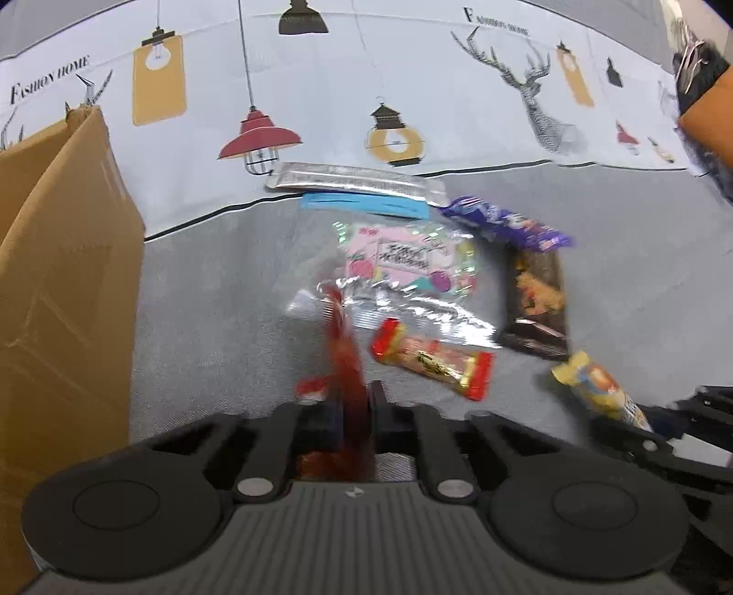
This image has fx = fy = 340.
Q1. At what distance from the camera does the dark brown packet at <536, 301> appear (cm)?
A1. 21.5 centimeters

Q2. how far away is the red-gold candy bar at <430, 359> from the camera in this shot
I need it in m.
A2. 0.195 meters

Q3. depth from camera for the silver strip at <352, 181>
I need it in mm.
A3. 286 millimeters

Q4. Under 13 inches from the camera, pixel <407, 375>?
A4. Yes

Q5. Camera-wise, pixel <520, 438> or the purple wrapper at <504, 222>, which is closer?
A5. Pixel <520, 438>

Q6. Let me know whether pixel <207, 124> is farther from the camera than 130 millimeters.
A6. Yes

